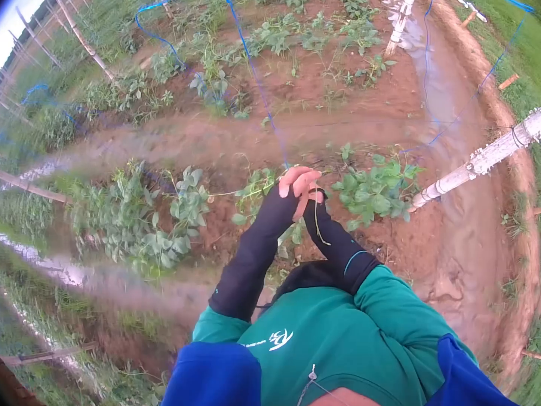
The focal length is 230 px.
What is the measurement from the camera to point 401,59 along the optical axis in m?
1.30

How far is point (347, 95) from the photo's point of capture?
1.40m

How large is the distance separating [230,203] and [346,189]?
0.66 metres

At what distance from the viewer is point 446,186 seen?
0.66m

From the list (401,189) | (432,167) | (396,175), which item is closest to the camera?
(396,175)

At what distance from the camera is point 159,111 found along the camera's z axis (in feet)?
5.43

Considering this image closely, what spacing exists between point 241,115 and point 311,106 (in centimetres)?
48.5

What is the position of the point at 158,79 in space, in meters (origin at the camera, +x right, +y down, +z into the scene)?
(-0.967, -1.000, 1.552)

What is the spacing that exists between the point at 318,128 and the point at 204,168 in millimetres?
793

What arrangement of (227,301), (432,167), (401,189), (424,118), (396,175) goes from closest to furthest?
1. (227,301)
2. (396,175)
3. (401,189)
4. (432,167)
5. (424,118)

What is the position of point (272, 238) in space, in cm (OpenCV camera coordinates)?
(0.3, 6.1, 39.4)

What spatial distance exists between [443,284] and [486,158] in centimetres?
108.8

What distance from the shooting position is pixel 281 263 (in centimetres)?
123.7

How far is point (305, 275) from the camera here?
0.52 meters

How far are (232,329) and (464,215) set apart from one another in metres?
1.64

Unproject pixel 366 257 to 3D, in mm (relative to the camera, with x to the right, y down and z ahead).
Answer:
(179, 105, 399)

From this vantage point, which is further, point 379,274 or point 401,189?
point 401,189

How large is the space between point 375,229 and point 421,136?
2.649 feet

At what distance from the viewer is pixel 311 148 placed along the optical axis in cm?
141.9

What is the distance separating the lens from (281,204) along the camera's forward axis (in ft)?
1.26

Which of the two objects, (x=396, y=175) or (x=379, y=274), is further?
(x=396, y=175)

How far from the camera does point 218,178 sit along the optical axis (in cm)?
142.4
